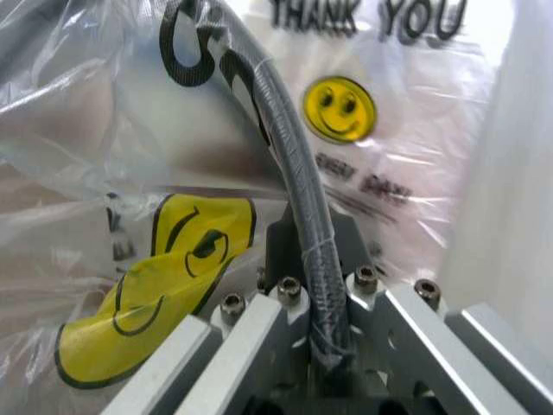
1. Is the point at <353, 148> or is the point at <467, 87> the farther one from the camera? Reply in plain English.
Of the point at <353, 148> and the point at <467, 87>, the one with the larger depth is the point at <353, 148>.
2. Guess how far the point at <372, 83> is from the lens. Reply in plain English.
From where the picture was taken, the point at <372, 83> is about 33.0 cm away.
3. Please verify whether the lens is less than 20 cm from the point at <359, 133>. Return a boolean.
False
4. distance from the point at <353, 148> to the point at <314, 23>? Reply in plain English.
distance from the point at <353, 148> to the point at <314, 23> is roughly 13.6 cm
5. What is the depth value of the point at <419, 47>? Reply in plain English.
The range from the camera to the point at <419, 47> is 29.3 cm.
